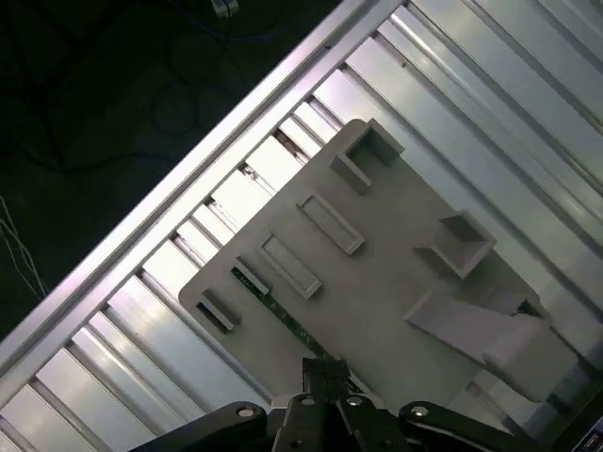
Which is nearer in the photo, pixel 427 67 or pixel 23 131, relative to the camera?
pixel 427 67

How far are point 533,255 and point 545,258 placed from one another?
11 mm

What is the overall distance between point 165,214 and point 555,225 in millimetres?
327

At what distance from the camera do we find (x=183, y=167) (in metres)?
0.304

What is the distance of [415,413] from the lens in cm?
11.2

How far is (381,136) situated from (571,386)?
26.2cm

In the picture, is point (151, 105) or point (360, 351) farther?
point (151, 105)

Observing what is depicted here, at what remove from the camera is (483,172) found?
312 mm

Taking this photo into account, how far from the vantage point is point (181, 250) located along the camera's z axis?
305mm

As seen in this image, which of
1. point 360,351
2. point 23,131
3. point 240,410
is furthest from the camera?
point 23,131

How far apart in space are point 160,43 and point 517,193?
3.785 ft

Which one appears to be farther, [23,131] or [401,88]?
[23,131]

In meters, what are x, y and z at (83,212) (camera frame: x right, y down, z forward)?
(-0.644, -0.057, 1.102)

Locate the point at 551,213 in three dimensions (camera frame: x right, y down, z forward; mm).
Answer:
(213, -15, 312)

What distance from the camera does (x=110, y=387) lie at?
297 millimetres

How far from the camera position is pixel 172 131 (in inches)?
44.03

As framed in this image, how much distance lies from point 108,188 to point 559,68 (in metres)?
1.118

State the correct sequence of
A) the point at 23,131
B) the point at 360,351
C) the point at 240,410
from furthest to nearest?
the point at 23,131
the point at 360,351
the point at 240,410

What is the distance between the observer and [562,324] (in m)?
0.309

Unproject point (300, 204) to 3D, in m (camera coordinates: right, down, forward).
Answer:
(0.000, -0.021, 0.287)

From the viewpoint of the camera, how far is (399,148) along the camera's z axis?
0.870 ft

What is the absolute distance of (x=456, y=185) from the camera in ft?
1.018

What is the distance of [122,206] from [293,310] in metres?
0.974
